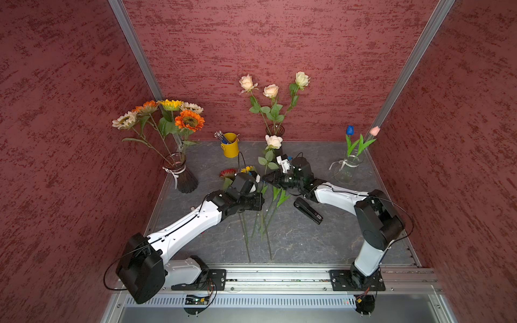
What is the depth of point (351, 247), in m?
0.84
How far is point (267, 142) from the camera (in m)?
0.96
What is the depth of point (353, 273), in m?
0.67
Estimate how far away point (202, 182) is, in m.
1.04
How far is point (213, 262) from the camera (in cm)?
79.9
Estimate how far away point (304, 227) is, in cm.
89.6
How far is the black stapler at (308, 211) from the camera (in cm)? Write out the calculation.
Edges: (295, 200), (321, 222)
True span ≈ 15.2 cm
Span in pixels = √((321 - 295)² + (222 - 200)²) = 34 px
Focal length ≈ 190 px
Depth = focal length × true span / span in pixels = 190 × 15.2 / 34 = 84.9 cm
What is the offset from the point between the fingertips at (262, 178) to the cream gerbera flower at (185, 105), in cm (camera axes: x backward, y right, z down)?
6.3, -31.2, -30.5
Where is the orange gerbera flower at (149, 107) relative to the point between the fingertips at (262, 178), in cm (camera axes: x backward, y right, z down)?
11.7, -43.0, -28.4
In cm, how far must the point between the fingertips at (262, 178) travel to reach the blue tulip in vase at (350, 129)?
46.0
